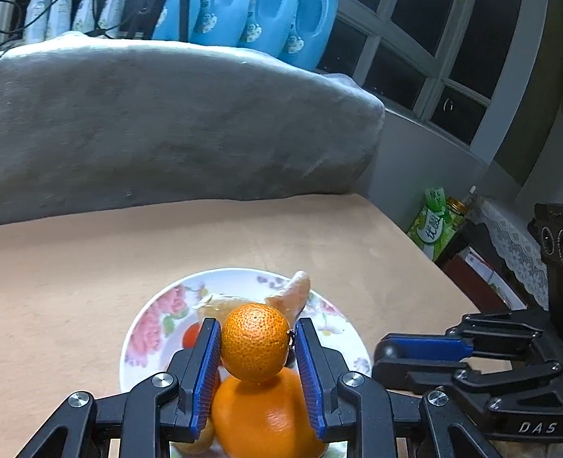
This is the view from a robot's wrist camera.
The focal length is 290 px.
<question>how far away is the grey blanket-covered bench located at x=125, y=131 from the camera in this shot</question>
<answer>24.4 centimeters.</answer>
<question>Is it more than 4 centimeters from the camera to the small mandarin located at x=254, y=342? Reply YES or NO.</question>
<answer>YES.</answer>
<question>The flowered plate located at x=153, y=330 from the grey blanket-covered bench located at x=125, y=131, distance?</question>
<answer>19.6 centimeters.</answer>
